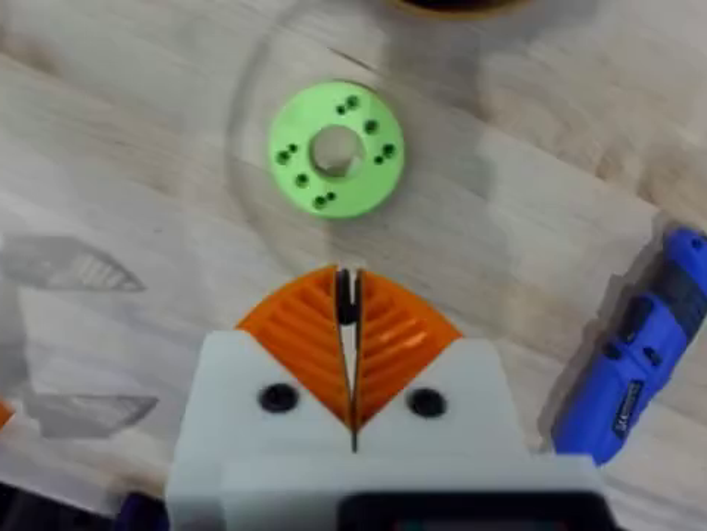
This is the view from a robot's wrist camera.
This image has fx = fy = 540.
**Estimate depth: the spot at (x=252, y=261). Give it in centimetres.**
around 39.7 cm

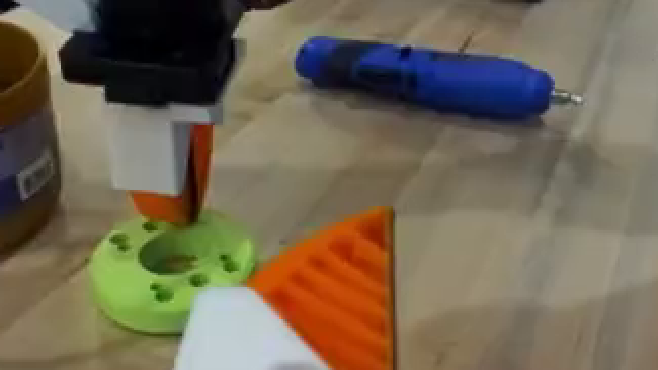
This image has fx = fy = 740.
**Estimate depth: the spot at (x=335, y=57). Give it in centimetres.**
around 59.2 cm

